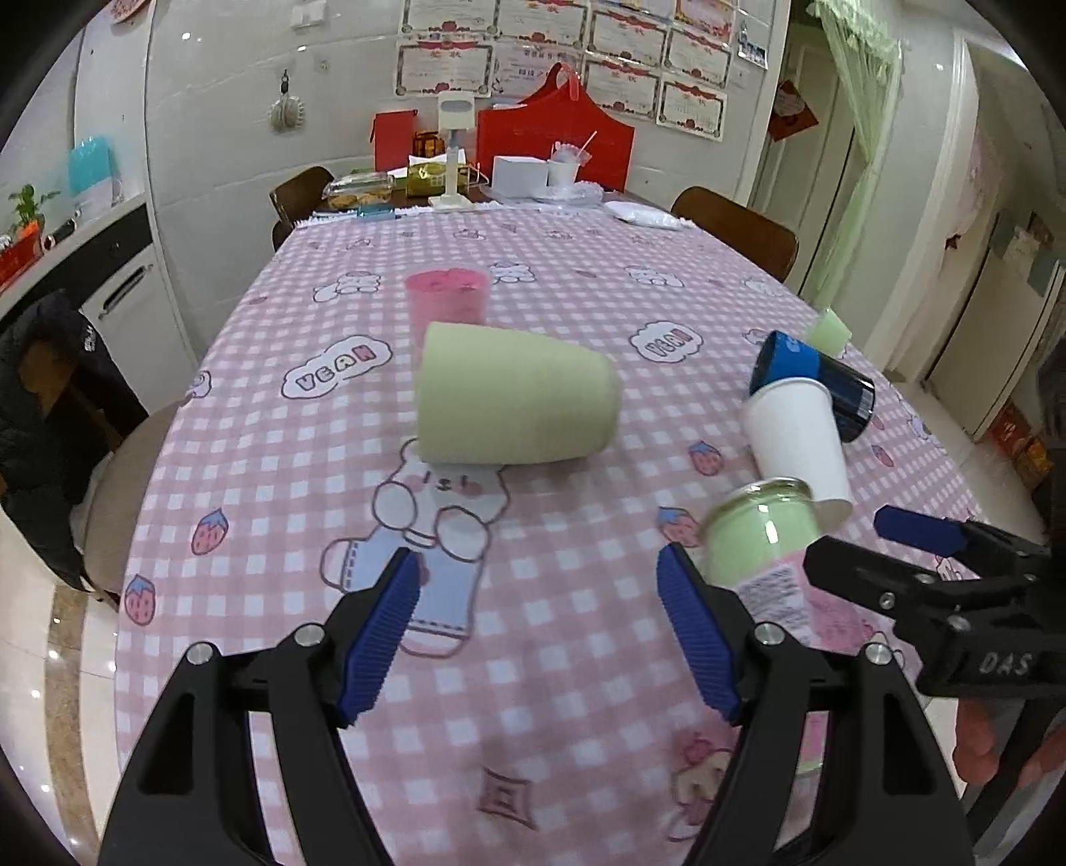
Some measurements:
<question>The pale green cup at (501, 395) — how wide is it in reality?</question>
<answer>I'd put it at 7.1 cm.</answer>
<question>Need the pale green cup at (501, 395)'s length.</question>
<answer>Probably 10.4 cm.</answer>
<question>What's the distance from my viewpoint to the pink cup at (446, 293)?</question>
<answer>Looks like 25.7 cm.</answer>
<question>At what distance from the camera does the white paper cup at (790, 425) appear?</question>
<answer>Looks like 22.1 cm.</answer>
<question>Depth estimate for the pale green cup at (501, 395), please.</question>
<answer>Approximately 19.5 cm.</answer>
